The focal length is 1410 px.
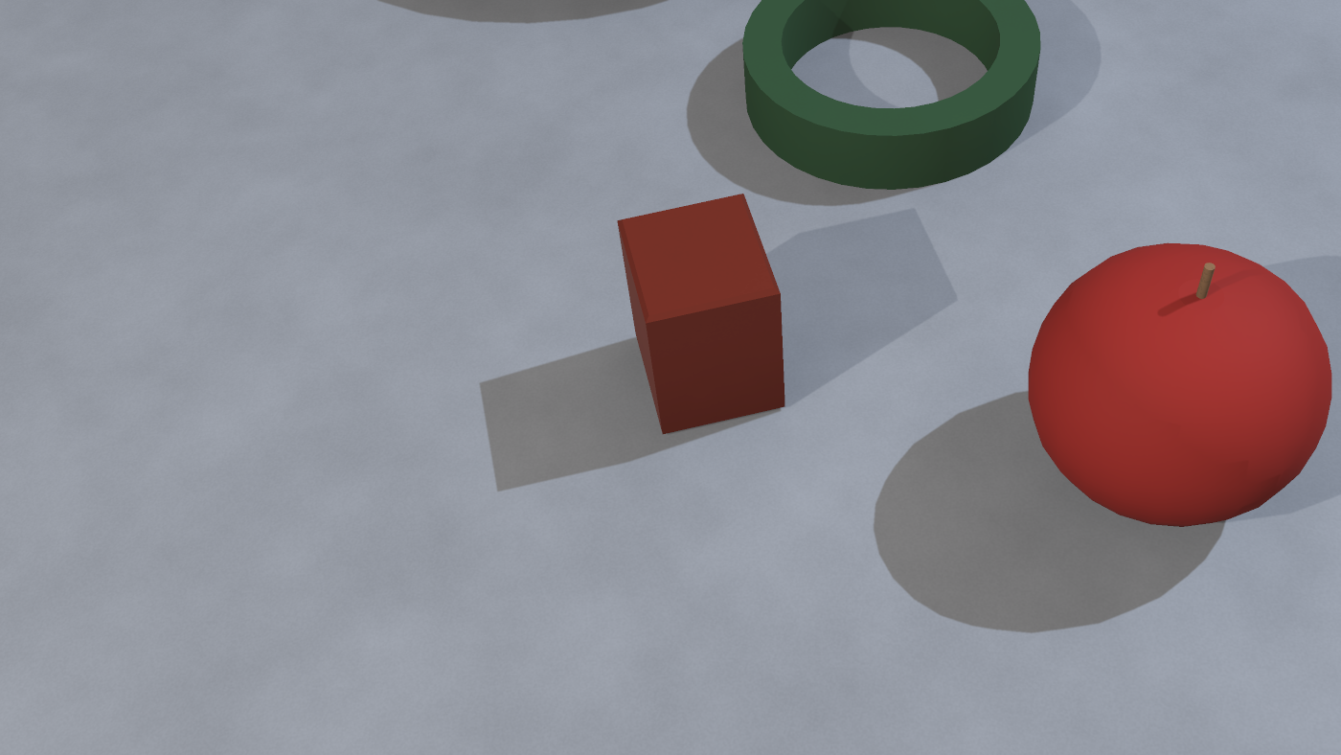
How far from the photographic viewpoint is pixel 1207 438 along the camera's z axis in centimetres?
34.0

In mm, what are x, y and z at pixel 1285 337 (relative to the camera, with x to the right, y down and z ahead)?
(150, -10, 344)

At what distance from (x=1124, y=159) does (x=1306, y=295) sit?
0.08 meters

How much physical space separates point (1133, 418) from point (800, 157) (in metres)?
0.18

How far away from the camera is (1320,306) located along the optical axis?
0.43m

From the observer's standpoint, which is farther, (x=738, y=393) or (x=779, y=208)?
(x=779, y=208)

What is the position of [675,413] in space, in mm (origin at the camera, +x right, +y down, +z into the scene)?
(2, 11, 415)

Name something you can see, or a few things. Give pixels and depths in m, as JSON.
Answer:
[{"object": "block", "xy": [704, 312], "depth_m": 0.385}]

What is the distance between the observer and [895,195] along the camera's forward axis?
47.9cm

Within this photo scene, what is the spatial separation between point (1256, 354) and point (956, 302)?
119mm

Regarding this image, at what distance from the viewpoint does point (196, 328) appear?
469 mm

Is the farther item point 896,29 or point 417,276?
point 896,29

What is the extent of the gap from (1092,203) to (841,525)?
0.15 meters

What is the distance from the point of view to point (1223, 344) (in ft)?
1.12

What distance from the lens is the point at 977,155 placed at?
0.48 m

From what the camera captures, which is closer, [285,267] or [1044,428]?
[1044,428]

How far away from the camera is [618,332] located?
1.479 ft

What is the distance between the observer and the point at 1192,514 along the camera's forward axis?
35.7 cm
